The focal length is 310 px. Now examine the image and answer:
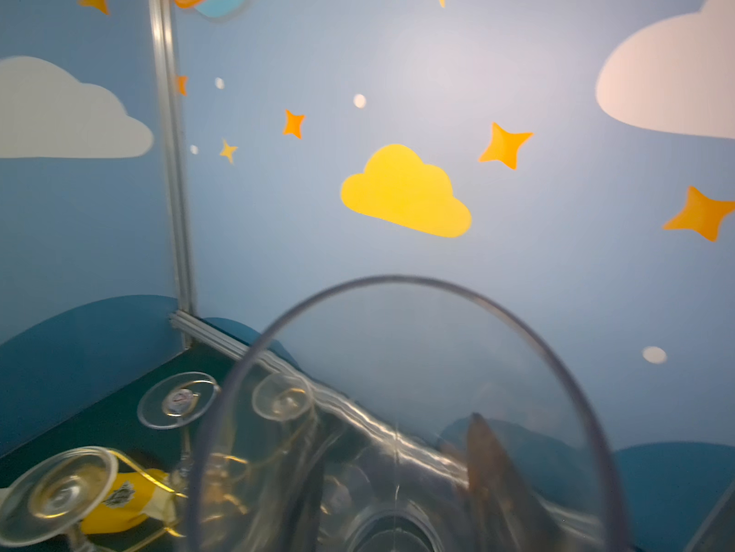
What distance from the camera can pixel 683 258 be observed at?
0.368 meters

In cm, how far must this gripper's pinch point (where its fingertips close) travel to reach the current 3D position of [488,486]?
3.1

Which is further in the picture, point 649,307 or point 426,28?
point 426,28

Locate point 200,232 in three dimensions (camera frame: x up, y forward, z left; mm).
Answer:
(114, 856, 444)

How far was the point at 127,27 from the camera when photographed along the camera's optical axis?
0.646 metres

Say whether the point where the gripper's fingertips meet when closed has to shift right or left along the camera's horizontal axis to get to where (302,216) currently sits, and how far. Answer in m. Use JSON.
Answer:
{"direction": "left", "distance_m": 0.144}

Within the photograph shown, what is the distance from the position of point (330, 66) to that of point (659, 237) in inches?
22.27

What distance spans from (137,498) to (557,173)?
84.7 cm

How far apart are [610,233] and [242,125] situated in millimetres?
716

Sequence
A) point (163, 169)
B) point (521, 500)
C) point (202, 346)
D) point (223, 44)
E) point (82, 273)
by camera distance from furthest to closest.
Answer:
point (202, 346) > point (163, 169) > point (82, 273) > point (223, 44) > point (521, 500)

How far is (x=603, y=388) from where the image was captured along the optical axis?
0.462m

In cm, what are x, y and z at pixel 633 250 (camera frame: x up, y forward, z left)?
(3.2, 39.3, -36.0)

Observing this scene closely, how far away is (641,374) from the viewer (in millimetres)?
430

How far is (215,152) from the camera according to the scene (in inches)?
29.45

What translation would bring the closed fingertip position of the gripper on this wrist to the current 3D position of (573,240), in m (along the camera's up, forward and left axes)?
(0.093, 0.328, -0.293)

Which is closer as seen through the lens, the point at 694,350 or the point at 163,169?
the point at 694,350

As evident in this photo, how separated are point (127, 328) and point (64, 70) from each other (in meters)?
0.537

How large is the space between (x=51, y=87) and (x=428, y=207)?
2.366 feet

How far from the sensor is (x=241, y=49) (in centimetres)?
62.6

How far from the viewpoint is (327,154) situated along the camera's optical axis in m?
0.597

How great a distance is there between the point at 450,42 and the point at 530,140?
0.181 metres

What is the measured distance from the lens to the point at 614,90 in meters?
0.356

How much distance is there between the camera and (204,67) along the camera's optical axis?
69.1cm

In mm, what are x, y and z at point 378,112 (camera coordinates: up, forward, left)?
(266, 522, -21)

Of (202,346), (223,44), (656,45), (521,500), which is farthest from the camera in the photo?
(202,346)

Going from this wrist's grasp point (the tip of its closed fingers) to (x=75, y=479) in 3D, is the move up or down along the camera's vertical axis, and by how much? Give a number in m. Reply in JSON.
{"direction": "down", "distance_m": 0.118}
